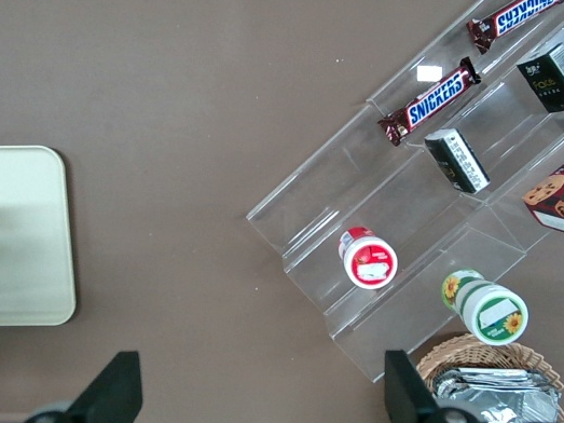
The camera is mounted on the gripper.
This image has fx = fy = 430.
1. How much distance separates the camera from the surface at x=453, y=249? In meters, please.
0.494 m.
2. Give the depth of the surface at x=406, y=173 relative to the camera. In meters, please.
0.592 m.
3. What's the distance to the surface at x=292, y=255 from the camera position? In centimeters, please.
61.2 cm.
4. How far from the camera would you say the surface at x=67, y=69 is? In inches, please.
23.3 in.
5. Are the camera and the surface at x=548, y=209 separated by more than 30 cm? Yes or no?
Yes.
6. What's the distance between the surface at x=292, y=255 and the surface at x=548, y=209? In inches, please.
12.7 in.
